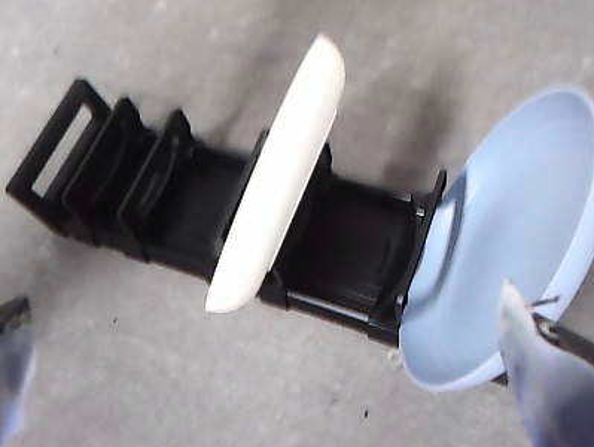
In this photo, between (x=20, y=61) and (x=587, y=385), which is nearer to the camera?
(x=587, y=385)

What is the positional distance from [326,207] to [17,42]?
419 millimetres

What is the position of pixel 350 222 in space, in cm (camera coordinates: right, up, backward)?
(4.3, 0.1, -54.1)

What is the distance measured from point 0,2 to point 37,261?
0.353m

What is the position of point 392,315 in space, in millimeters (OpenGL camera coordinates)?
(68, -65, -487)

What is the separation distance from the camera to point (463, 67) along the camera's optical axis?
1.944 feet

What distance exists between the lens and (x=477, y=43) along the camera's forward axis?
23.65 inches

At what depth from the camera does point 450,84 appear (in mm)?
589

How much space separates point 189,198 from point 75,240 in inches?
4.34

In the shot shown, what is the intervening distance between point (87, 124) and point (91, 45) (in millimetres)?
109

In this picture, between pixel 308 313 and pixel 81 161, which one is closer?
pixel 308 313

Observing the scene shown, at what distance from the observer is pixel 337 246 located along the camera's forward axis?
1.751 ft

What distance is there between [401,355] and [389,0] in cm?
36.1

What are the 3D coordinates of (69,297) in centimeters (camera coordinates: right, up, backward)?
(-19.3, -6.3, -56.8)

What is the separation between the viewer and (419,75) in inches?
23.60

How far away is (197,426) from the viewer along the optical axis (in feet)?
0.274

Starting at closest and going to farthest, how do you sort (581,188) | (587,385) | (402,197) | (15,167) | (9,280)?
(587,385) < (581,188) < (402,197) < (9,280) < (15,167)

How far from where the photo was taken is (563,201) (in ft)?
1.277

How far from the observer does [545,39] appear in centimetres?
58.6

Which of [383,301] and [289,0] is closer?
[383,301]

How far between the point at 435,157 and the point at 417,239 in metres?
0.090

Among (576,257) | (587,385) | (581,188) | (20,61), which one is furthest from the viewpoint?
(20,61)

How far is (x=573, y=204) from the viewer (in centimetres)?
36.2
